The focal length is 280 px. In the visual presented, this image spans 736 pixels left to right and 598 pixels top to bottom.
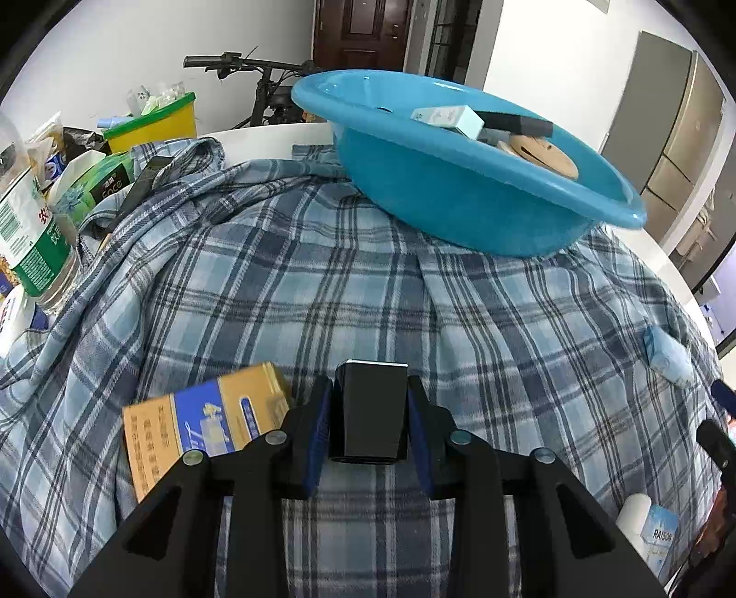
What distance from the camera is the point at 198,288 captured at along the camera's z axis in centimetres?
15.6

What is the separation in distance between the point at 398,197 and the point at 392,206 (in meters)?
0.01

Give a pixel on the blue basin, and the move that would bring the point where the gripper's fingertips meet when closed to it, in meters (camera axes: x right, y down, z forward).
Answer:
(460, 183), offset (0.052, -0.106, 0.011)

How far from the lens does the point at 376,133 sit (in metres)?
0.12

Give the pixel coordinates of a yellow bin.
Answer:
(152,123)

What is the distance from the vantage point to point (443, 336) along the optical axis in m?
0.16

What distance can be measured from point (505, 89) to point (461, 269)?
153.5 centimetres

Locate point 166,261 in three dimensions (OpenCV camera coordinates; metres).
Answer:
(-0.123, -0.030, 0.140)

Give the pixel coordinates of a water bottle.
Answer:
(27, 229)

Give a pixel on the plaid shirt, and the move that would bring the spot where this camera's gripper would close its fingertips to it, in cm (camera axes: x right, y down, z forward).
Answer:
(368, 294), offset (0.1, -4.5, 4.4)

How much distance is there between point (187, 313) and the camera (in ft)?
0.49

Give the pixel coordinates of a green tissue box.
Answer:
(92, 183)

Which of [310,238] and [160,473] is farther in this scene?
[310,238]

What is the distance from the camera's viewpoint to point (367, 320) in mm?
164

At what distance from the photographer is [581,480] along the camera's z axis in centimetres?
10.9

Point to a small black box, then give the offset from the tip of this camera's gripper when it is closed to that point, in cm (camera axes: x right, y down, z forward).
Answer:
[370, 411], offset (0.1, 0.0, -3.7)

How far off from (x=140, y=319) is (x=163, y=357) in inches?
1.05

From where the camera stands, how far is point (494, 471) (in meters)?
0.06

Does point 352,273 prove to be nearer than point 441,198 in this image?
No

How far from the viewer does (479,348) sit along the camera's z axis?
5.88 inches

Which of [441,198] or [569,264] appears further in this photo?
[569,264]

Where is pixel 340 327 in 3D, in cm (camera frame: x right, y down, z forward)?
(-1.5, 1.0, 15.9)

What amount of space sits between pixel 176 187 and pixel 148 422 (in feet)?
0.51
